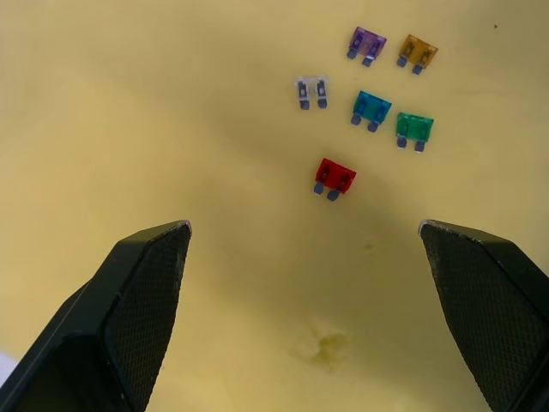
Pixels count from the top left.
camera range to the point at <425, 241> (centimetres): 10.5
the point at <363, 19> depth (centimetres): 19.7
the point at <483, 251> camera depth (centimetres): 7.3
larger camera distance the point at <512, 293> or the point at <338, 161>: point at <338, 161>
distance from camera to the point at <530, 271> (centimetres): 6.6
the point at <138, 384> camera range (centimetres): 6.7
